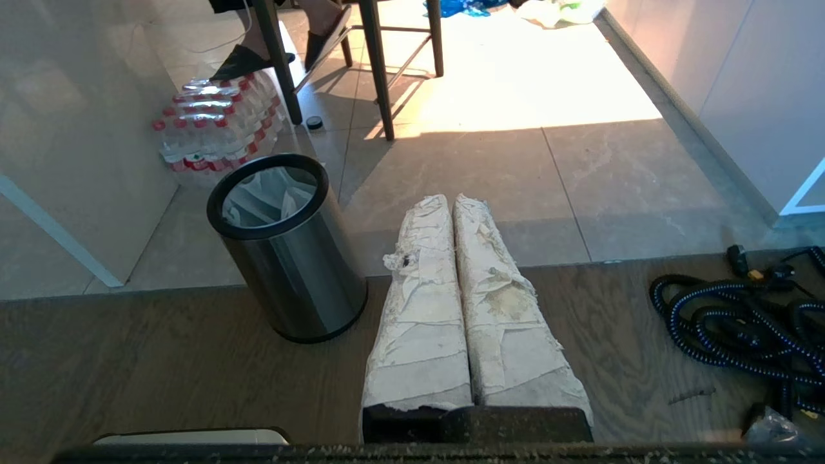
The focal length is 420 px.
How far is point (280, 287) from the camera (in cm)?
72.6
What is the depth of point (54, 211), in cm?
83.8
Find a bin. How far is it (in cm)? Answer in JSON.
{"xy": [316, 287], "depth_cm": 75.1}
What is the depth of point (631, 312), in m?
0.844
